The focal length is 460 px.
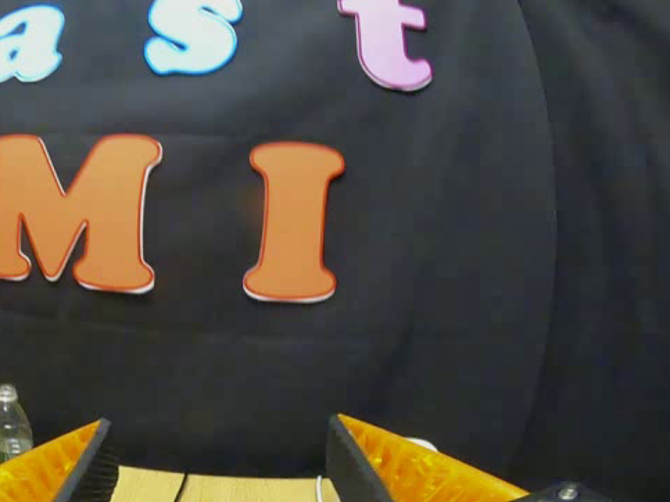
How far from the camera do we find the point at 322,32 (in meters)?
0.701

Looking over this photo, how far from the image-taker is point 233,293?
2.264 ft

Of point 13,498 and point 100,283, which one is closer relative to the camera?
point 13,498

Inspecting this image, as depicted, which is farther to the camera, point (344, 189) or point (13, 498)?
point (344, 189)

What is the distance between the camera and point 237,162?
26.86 inches

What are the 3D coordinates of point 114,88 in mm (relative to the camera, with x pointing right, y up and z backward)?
(-342, 312, -642)

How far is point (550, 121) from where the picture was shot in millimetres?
806

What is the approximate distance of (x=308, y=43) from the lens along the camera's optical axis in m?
0.696

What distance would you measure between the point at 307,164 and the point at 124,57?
0.372m

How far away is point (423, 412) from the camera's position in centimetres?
75.4

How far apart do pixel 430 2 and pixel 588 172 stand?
1.579ft

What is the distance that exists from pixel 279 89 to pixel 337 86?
97mm

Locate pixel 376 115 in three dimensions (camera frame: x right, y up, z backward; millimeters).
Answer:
(78, 249, -723)

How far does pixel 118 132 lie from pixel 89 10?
0.960ft

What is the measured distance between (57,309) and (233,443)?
0.396 m

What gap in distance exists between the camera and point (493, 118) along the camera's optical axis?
772mm

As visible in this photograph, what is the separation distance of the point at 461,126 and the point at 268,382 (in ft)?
1.919

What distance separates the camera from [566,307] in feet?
2.681

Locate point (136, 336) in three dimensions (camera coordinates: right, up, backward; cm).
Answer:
(-31.0, -15.5, -66.4)

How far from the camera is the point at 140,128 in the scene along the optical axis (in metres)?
0.652

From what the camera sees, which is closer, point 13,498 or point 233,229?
point 13,498
